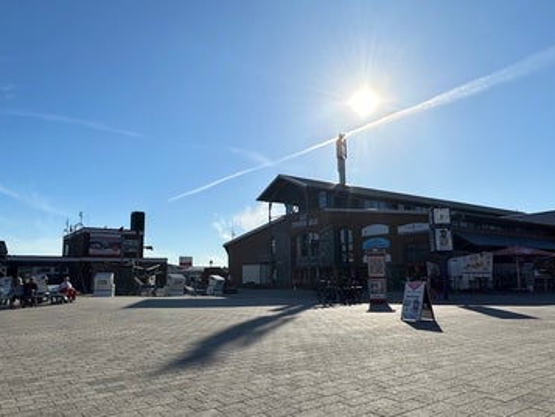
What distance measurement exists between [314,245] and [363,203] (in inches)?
212

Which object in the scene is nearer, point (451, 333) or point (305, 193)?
point (451, 333)

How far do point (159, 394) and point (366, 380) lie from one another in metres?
2.37

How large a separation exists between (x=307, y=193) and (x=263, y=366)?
34.1 meters

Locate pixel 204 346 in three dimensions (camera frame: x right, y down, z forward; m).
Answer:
(-1.32, 2.48, 8.47)

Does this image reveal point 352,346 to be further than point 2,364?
Yes

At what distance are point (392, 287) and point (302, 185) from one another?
1121 centimetres

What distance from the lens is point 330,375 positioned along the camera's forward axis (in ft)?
19.2

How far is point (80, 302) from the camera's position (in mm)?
24015

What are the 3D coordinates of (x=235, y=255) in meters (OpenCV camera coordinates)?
(-4.54, 5.10, 50.63)

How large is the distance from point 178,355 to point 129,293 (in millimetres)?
32083

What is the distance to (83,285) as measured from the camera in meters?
43.8

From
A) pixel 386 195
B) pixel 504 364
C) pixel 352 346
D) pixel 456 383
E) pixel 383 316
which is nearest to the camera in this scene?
pixel 456 383

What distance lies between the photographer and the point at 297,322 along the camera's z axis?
1260cm

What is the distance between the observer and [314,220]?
39078mm

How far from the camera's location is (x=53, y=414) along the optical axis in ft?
14.0

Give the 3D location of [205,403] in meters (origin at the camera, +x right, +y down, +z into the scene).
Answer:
(-0.70, 1.90, 4.59)

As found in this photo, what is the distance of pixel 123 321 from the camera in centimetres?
1344

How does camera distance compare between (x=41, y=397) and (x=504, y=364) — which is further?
(x=504, y=364)

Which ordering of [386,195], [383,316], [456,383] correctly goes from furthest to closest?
[386,195], [383,316], [456,383]

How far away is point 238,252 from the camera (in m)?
50.2

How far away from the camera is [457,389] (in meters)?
5.11

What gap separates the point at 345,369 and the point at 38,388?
373 centimetres
